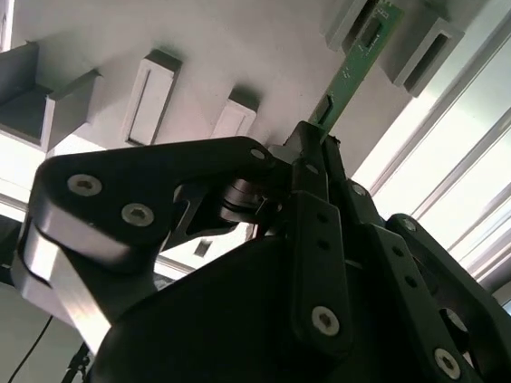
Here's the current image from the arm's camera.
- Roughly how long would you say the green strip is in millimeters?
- 58 millimeters.
